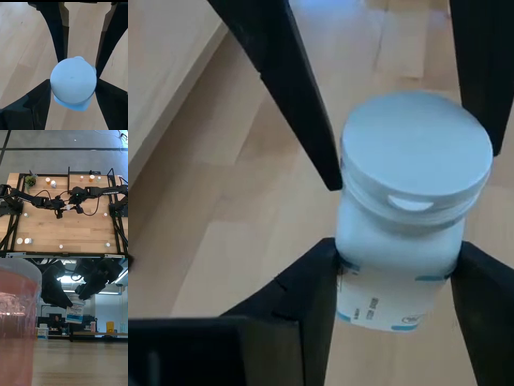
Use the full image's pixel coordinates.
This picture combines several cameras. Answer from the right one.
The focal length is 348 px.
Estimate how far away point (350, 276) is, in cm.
10.2
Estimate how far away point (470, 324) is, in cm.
8.6
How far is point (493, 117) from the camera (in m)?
0.09
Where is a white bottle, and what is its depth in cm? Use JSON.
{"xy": [410, 214], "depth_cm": 8.3}
